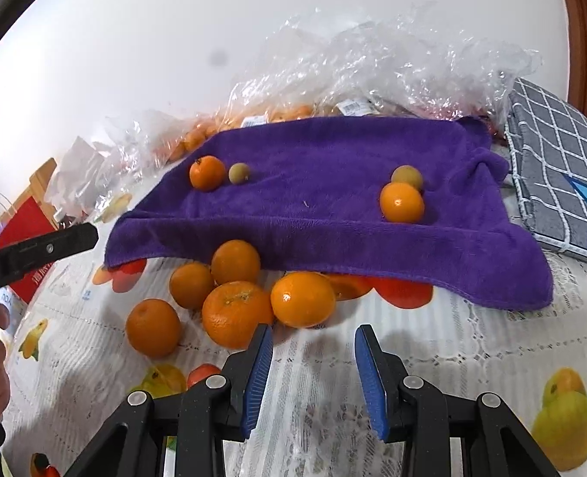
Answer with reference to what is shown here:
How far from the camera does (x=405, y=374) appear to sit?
0.246ft

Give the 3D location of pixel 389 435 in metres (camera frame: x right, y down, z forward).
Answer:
(0.026, 0.055, 0.056)

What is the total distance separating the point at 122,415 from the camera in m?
0.05

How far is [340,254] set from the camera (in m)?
0.16

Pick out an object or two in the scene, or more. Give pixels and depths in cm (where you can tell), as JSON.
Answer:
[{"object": "orange", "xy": [207, 173], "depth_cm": 27.7}, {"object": "small yellow fruit", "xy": [238, 173], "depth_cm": 27.5}, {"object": "purple towel", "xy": [329, 199], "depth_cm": 22.9}, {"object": "blue star", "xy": [580, 186]}, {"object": "tablecloth", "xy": [459, 359], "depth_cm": 10.9}]

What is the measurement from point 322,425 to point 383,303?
7.8 centimetres

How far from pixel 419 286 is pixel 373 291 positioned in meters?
0.03

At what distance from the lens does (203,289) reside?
16.6 cm

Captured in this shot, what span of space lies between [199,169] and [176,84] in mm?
357

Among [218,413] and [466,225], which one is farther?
[466,225]

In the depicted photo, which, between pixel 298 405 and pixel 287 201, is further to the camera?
pixel 287 201

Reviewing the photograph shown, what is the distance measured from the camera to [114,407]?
12.3cm

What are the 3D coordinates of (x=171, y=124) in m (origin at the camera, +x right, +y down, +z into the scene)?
(-0.213, -0.201, 0.399)

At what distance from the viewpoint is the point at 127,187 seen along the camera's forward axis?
38.6cm

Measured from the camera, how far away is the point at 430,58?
10.24 inches

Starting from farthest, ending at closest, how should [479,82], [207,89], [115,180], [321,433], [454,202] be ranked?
[207,89]
[115,180]
[479,82]
[454,202]
[321,433]

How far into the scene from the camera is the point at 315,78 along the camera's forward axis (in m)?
0.37

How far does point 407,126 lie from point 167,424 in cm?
32.8
